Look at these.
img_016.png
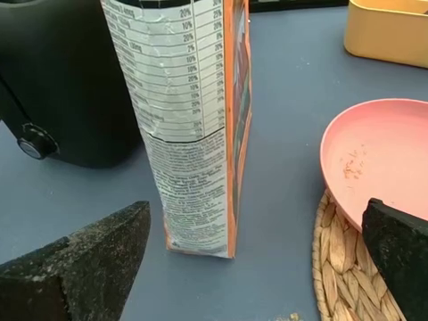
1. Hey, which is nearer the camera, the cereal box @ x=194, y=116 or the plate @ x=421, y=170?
The cereal box
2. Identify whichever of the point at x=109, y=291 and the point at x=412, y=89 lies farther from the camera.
The point at x=412, y=89
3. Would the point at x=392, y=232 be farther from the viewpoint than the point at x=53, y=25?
No
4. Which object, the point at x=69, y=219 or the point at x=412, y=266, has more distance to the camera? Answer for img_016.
The point at x=69, y=219
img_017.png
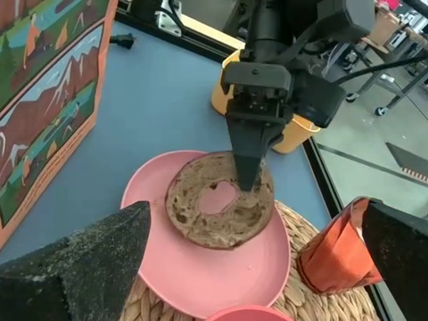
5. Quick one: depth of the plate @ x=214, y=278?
~0.288 metres
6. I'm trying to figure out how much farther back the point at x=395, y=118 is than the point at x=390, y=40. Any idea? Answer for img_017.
~0.842 metres
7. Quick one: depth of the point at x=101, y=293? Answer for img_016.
~0.074 metres
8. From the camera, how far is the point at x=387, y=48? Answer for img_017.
~3.083 metres
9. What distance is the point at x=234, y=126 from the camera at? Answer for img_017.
~0.281 metres
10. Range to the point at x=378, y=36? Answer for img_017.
~2.912 metres
